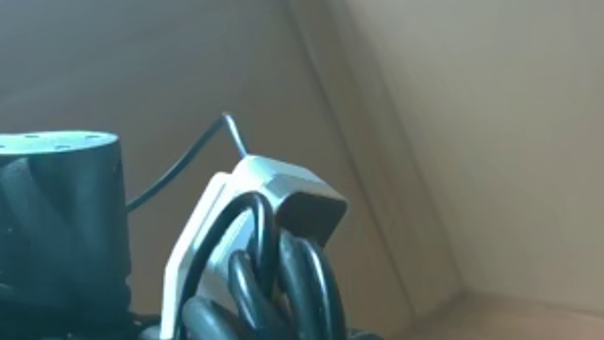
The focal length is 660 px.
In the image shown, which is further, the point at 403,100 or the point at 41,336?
the point at 403,100

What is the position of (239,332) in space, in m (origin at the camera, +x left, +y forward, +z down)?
(0.009, 0.094, 0.023)

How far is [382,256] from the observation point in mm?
1087

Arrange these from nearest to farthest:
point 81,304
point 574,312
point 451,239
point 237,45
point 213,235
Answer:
point 213,235 < point 81,304 < point 574,312 < point 237,45 < point 451,239

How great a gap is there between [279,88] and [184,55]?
151 millimetres

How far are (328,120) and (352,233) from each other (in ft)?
0.617

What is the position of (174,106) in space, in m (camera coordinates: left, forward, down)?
(0.185, 0.990, -0.092)

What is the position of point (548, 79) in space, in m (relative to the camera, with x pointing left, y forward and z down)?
(-0.296, 0.776, -0.107)

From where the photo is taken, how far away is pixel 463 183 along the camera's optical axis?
1.012 metres

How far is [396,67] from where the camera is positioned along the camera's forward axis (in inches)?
40.58

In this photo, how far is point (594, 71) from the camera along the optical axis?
713 millimetres

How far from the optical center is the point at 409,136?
1.083 metres

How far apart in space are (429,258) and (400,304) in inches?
3.73

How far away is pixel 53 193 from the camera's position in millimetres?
256

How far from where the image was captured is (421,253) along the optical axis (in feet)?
3.637

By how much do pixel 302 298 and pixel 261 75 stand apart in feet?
3.117

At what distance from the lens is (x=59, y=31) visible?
0.945 metres

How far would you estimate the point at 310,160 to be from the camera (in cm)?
105.4

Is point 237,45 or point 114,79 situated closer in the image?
point 114,79

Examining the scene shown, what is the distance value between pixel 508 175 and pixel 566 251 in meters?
0.134

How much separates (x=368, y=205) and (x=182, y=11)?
0.417 m

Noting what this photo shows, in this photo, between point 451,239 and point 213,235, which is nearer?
point 213,235

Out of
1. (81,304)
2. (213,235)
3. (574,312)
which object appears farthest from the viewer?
(574,312)
